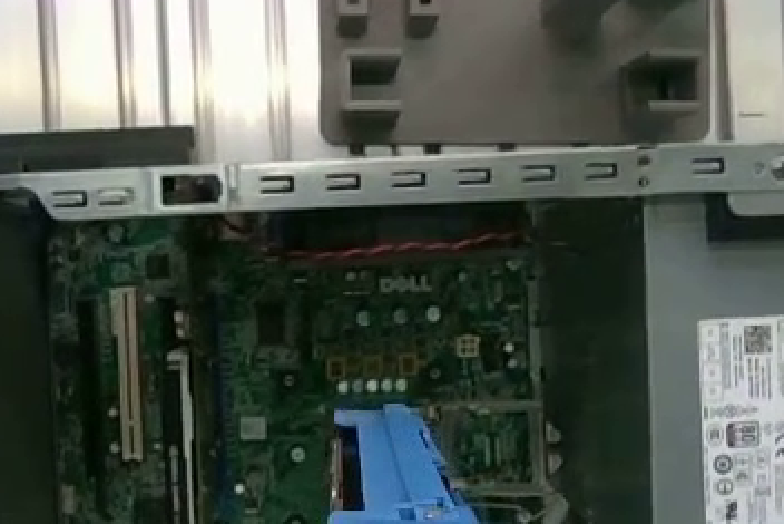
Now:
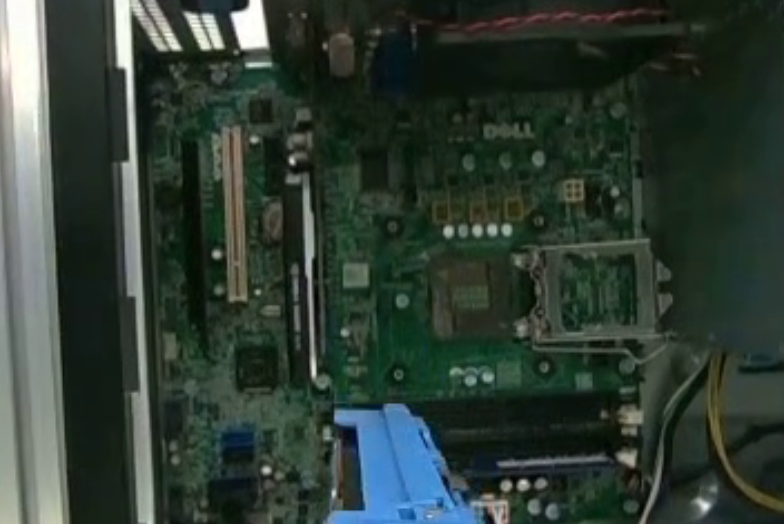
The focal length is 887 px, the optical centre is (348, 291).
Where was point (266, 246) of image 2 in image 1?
[162, 401]
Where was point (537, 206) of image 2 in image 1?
[434, 359]
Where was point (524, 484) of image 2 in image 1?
out of view
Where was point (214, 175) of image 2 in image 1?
[112, 330]
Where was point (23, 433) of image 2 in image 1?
out of view
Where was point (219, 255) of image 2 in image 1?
[114, 412]
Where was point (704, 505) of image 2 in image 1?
out of view
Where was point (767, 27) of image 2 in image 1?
[625, 236]
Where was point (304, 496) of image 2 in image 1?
out of view
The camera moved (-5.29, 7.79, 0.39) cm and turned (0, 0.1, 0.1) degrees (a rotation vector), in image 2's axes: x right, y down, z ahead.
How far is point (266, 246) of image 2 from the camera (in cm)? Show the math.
Match in image 1: (162, 401)
Lens distortion: small
Corrected for the turn = (162, 401) rotated by (0, -0.1, -0.1) degrees = (161, 401)
Disparity in y = 401 - 246 = 155 px
Pixels from centre = 401 - 291 = 110 px
Depth = (focal length * move down - pixels from centre * move ahead) / disparity = (887 * 7.79 - 110 * 0.39) / 155 = (6909.73 - 42.9) / 155 = 6866.83 / 155 = 44.3 cm
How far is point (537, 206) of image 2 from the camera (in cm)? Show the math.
Match in image 1: (434, 359)
Lens distortion: small
Corrected for the turn = (434, 359) rotated by (0, -0.1, -0.1) degrees = (433, 359)
Disparity in y = 359 - 206 = 153 px
Pixels from centre = 359 - 291 = 68 px
Depth = (focal length * move down - pixels from centre * move ahead) / disparity = (887 * 7.79 - 68 * 0.39) / 153 = (6909.73 - 26.52) / 153 = 6883.21 / 153 = 45.0 cm
